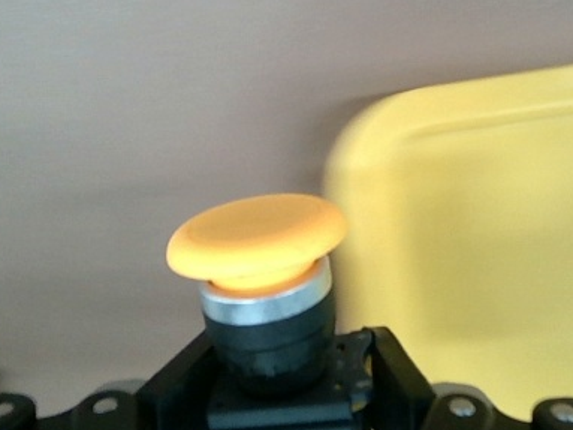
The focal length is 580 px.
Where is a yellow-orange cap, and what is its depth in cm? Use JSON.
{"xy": [252, 246], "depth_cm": 11.6}
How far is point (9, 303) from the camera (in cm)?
25.2
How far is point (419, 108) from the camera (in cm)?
20.5
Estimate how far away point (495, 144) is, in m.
0.237
